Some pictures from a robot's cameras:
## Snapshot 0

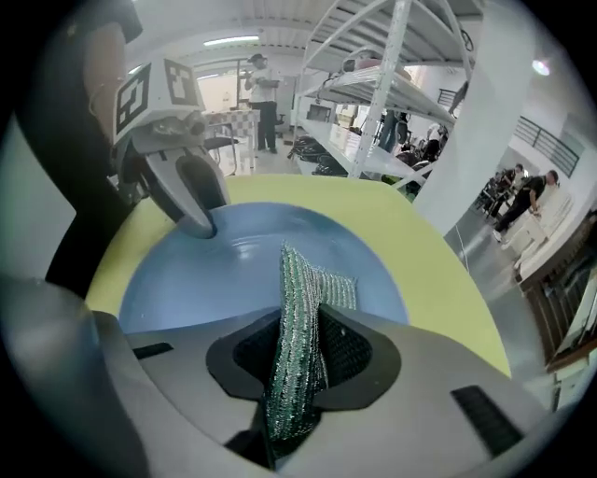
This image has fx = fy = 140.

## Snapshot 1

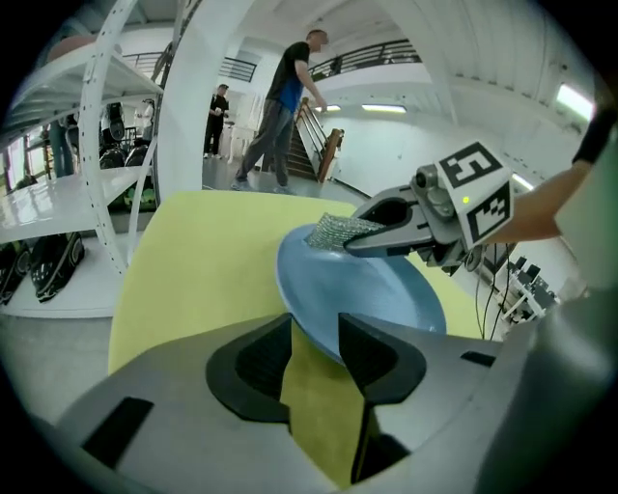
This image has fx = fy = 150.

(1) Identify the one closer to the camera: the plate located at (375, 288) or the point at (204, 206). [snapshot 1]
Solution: the plate located at (375, 288)
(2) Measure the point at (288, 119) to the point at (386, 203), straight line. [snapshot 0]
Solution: 436.0 cm
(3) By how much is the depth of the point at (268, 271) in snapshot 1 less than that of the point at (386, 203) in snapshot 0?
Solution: 9.8 cm
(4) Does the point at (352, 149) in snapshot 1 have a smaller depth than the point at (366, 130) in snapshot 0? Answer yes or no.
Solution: no
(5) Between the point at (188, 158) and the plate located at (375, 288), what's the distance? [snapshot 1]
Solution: 98.9 cm
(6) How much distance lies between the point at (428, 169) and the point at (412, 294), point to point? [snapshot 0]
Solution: 83.5 cm
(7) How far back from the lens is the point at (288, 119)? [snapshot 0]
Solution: 319.8 cm
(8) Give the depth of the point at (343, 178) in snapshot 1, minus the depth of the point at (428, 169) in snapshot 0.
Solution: 343.3 cm
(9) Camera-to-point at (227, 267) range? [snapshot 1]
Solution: 15.9 cm
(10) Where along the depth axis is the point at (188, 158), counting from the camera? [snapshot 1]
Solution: 57.0 cm
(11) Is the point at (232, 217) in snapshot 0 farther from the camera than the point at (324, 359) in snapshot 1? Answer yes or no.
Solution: yes
